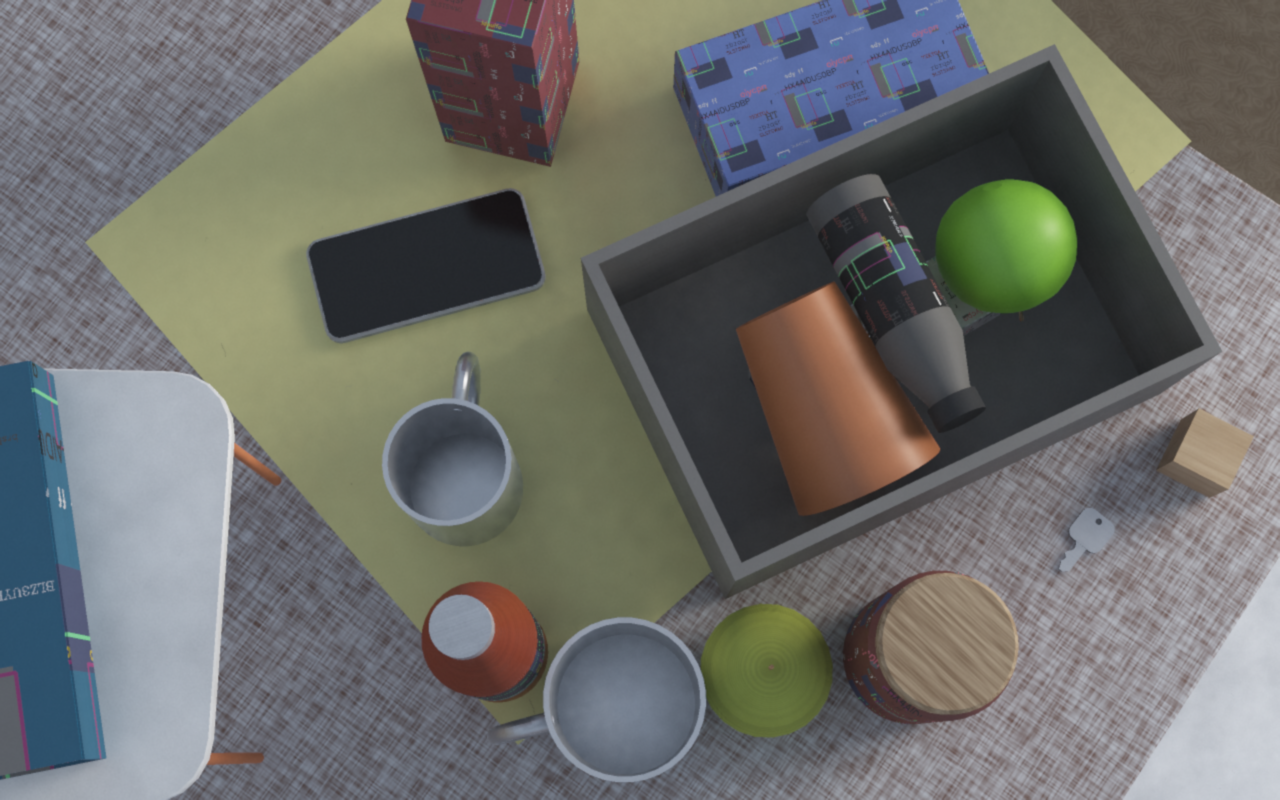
Taking 0.9 m as the threshold, is the surface at (1133,177) beyond it from the camera? Yes
If I'm looking through this camera, how far away is the jar near (931,649)? Tell me briefly. About 0.927 m from the camera.
Report the point-to-point distance between the surface at (879,444) and the bottle near (897,297). Tell me briefly. About 0.083 m apart.
